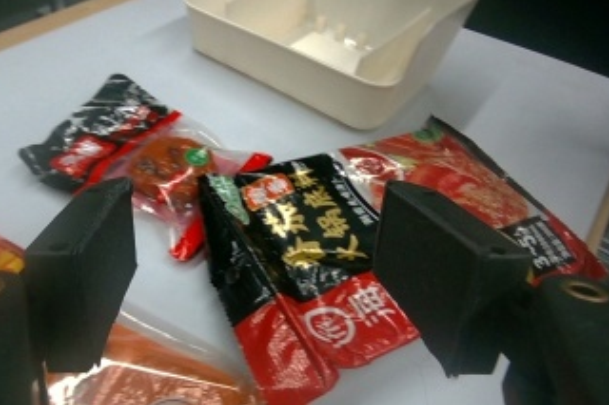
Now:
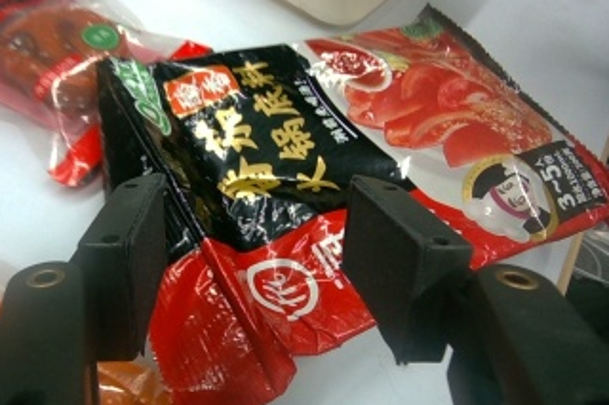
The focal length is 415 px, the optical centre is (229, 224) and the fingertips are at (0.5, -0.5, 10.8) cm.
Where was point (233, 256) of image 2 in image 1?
[296, 305]
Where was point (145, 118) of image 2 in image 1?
[232, 215]
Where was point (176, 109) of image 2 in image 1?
[250, 205]
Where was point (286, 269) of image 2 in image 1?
[331, 313]
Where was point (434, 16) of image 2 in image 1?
[437, 123]
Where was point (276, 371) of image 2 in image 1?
[327, 377]
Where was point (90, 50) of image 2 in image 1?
[190, 167]
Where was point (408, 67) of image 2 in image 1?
[415, 167]
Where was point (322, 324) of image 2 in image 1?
[357, 349]
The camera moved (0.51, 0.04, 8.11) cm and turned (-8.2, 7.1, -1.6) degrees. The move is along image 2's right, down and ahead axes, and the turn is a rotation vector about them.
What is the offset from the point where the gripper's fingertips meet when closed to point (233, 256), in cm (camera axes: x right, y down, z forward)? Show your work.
In image 1: (296, 305)
Lens distortion: small
Corrected for the turn = (296, 305) rotated by (8.2, -7.1, 1.6) degrees = (242, 245)
Shift in y = 245 − 256 = -11 px
Pixels from centre = 245 − 224 = 21 px
Depth = (focal length × move down − pixels from centre × move ahead) ÷ shift = (415 × 0.04 − 21 × 8.11) ÷ (-11) = (16.6 − 170.31) ÷ (-11) = -153.71 ÷ (-11) = 14.0 cm
Right of the camera = (x − centre x) × depth ÷ focal length = (233 − 229) × 14.0 ÷ 415 = 0.1 cm
Down from the camera = (y − centre y) × depth ÷ focal length = (256 − 224) × 14.0 ÷ 415 = 1.1 cm
Offset = (right, down, depth) − fingertips = (0.1, 1.1, 14.0) − (0.5, -0.5, 10.8) = (-0.4, 1.6, 3.2) cm
Would the fingertips close on that exact spot? no
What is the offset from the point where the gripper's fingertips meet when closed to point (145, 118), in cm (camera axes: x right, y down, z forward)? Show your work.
In image 1: (232, 215)
Lens distortion: small
Corrected for the turn = (232, 215) rotated by (8.2, -7.1, 1.6) degrees = (181, 154)
Shift in x = 181 − 145 = 36 px
Pixels from centre = 181 − 229 = -48 px
Depth = (focal length × move right − pixels from centre × move ahead) ÷ shift = (415 × 0.51 − (-48) × 8.11) ÷ 36 = (211.65 − (-389.28)) ÷ 36 = 600.93 ÷ 36 = 16.7 cm
Right of the camera = (x − centre x) × depth ÷ focal length = (145 − 229) × 16.7 ÷ 415 = -3.4 cm
Down from the camera = (y − centre y) × depth ÷ focal length = (118 − 224) × 16.7 ÷ 415 = -4.3 cm
Offset = (right, down, depth) − fingertips = (-3.4, -4.3, 16.7) − (0.5, -0.5, 10.8) = (-3.9, -3.8, 5.9) cm
Would the fingertips close on that exact spot? no
